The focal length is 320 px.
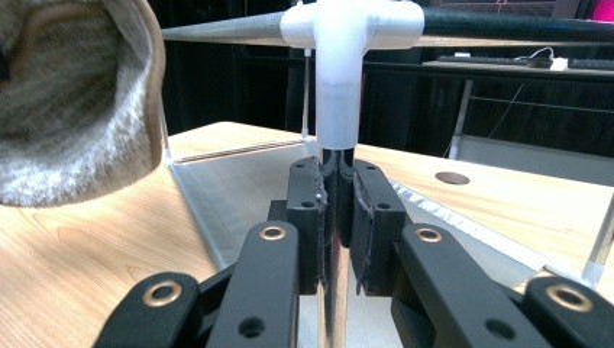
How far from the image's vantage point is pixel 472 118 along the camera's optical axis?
167.6cm

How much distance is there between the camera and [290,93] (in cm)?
155.4

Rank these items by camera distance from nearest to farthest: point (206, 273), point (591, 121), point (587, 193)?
point (206, 273) < point (587, 193) < point (591, 121)

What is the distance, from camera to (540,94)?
1552mm

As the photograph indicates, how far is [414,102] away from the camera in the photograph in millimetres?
1640

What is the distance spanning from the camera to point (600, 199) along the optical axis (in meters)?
0.418

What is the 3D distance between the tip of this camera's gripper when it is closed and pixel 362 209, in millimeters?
31

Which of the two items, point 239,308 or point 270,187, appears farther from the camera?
point 270,187

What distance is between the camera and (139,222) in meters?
0.359

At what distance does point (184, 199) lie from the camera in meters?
0.411

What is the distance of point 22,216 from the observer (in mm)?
368

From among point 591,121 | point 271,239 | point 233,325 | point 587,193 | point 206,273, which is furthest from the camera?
point 591,121

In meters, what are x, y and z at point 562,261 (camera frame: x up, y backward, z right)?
(-0.084, -0.298, 0.245)

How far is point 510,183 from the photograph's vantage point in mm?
464

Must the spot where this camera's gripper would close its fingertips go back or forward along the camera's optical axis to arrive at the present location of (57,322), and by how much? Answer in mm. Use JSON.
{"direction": "forward", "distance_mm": 120}

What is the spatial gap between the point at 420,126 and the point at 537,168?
587 millimetres

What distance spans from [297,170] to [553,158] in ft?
5.712

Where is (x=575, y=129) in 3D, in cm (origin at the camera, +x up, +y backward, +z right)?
(21.8, -153.8, 132.8)

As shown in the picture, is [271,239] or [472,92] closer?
[271,239]

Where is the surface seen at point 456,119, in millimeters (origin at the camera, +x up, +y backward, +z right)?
(286, -1654, 795)

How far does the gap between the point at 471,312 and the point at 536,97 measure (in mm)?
1926

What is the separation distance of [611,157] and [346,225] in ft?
6.395

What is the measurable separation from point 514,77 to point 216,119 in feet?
4.190

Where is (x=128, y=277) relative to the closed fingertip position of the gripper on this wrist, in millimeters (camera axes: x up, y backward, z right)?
(-85, -164, -166)

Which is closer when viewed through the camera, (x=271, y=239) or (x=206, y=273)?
(x=271, y=239)

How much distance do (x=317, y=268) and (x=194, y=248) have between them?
0.871ft

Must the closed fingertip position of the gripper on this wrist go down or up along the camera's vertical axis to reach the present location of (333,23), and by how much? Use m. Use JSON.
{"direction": "up", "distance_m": 0.041}
